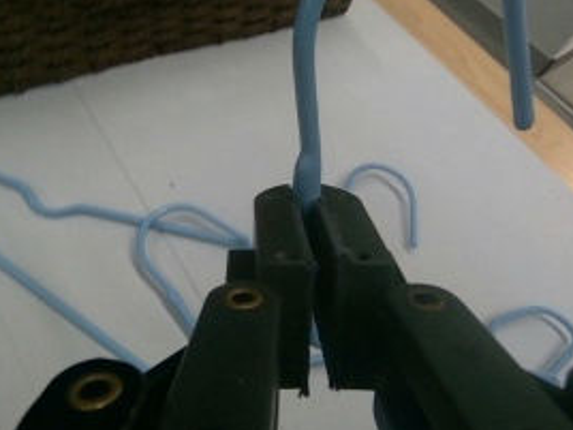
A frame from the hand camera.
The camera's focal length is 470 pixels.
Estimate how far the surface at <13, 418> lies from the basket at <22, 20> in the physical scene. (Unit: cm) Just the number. 21
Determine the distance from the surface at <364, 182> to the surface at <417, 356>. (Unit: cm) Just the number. 27
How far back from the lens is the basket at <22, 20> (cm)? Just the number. 25
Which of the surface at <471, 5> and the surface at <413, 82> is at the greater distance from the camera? surface at <471, 5>
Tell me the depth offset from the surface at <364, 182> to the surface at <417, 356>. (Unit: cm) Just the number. -26
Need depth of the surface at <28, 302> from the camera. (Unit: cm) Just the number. 23
